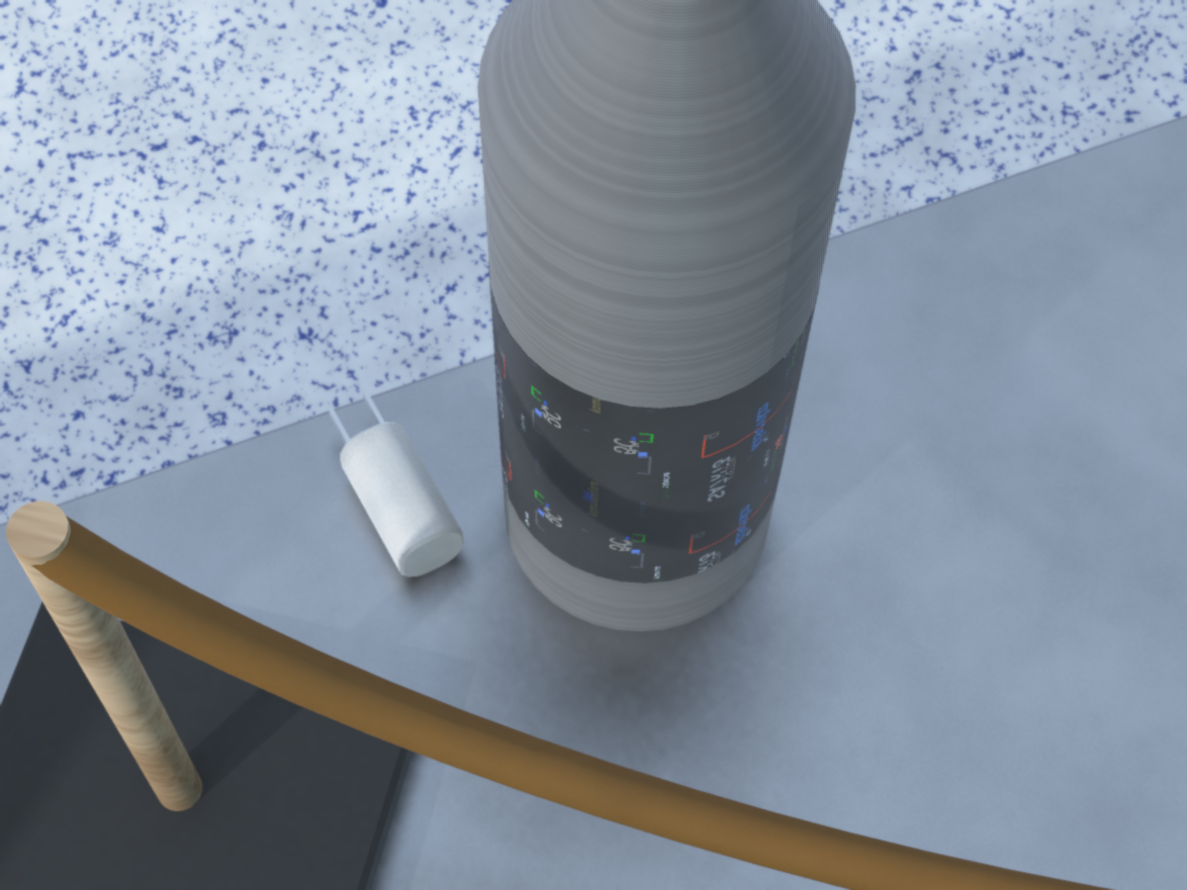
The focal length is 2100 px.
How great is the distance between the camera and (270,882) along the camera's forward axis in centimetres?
62.2

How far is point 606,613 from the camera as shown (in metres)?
0.67

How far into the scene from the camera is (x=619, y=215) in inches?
18.28

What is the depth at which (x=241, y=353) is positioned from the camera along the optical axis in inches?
56.91

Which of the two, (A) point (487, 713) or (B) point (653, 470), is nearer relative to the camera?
(B) point (653, 470)

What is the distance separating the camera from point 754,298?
0.50 meters

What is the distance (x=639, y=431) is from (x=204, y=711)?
18.5 centimetres

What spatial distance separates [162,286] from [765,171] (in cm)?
106.3

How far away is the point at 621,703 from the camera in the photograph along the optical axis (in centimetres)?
66.4

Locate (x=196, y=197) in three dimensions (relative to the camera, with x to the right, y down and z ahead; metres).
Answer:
(-0.285, -0.178, 1.502)

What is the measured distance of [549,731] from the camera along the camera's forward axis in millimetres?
660

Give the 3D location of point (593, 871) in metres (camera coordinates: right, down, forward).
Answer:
(0.000, 0.130, 0.640)

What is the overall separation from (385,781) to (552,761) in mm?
130

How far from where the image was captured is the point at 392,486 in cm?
67.0

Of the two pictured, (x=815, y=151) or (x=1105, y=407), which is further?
(x=1105, y=407)

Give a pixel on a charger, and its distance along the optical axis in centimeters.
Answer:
[400, 495], 66.8 centimeters

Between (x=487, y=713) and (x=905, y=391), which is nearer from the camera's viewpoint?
(x=487, y=713)
